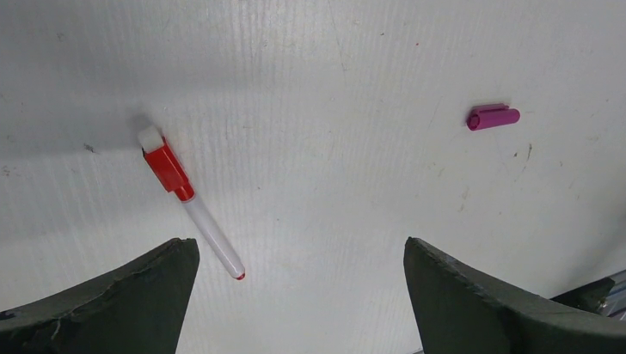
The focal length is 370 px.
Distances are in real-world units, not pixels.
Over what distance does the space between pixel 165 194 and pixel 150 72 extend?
64mm

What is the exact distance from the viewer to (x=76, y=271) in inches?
7.63

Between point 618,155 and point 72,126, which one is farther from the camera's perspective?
point 618,155

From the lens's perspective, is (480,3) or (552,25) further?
(552,25)

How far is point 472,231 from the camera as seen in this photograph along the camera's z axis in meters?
0.336

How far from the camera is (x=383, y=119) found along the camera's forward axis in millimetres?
234

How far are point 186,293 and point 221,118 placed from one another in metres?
0.092

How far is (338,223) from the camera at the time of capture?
0.260 metres

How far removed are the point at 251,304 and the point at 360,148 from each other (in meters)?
0.134

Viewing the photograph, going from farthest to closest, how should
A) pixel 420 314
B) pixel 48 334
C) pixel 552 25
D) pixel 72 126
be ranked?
pixel 552 25 → pixel 72 126 → pixel 420 314 → pixel 48 334

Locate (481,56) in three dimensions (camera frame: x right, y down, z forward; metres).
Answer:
(0.107, -0.077, 0.242)

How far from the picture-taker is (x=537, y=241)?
40.0 cm

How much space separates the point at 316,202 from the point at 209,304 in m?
0.100

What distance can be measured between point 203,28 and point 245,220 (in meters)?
0.110

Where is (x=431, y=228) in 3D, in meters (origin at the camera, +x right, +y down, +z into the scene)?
(0.097, 0.042, 0.308)

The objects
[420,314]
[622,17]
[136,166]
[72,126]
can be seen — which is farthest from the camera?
[622,17]

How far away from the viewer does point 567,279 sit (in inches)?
19.16

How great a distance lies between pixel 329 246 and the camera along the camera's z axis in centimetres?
26.7

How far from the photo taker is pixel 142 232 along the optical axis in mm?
200

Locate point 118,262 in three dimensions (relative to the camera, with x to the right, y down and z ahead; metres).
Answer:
(-0.109, 0.048, 0.202)

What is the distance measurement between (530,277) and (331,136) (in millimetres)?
353

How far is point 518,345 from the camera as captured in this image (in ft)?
0.220

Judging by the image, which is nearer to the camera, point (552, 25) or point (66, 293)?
point (66, 293)
